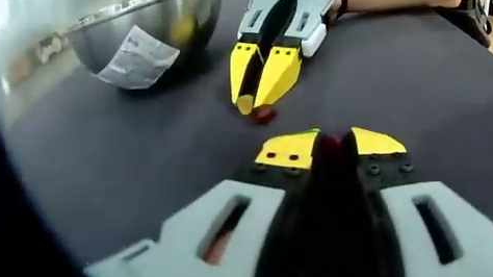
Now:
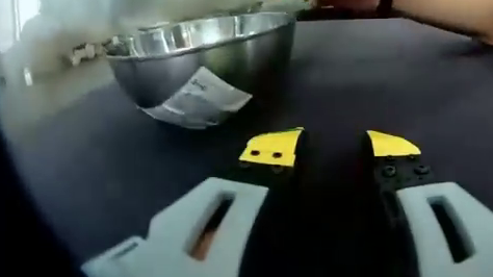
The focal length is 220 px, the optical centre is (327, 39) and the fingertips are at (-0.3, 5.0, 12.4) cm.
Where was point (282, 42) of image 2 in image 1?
out of view
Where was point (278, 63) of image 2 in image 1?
[205, 20]
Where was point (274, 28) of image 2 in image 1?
out of view
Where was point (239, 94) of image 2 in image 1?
[168, 49]
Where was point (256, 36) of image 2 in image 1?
out of view
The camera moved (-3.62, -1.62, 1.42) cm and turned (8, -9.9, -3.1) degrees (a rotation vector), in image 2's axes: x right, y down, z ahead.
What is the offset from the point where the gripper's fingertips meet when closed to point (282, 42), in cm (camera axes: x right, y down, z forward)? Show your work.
In image 1: out of view, so can't triangulate
Depth ≈ 17.4 cm
Right of the camera = (x - centre x) · depth / focal length = (282 - 327) · 17.4 / 220 = -3.6 cm
Down from the camera = (y - centre y) · depth / focal length = (42 - 39) · 17.4 / 220 = 0.2 cm
Offset = (right, down, depth) - fingertips = (-3.6, 0.2, 17.4) - (-0.3, 5.0, 12.4) = (-3.3, -4.8, 5.0) cm
Between the fingers? no
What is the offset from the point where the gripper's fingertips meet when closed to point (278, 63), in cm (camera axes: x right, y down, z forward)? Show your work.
In image 1: (205, 20)
Lens distortion: too large to triangulate
Depth ≈ 17.7 cm
Right of the camera = (x - centre x) · depth / focal length = (278 - 327) · 17.7 / 220 = -3.9 cm
Down from the camera = (y - centre y) · depth / focal length = (63 - 39) · 17.7 / 220 = 1.9 cm
Offset = (right, down, depth) - fingertips = (-3.9, 1.9, 17.7) - (-0.3, 5.0, 12.4) = (-3.6, -3.1, 5.3) cm
Between the fingers? no
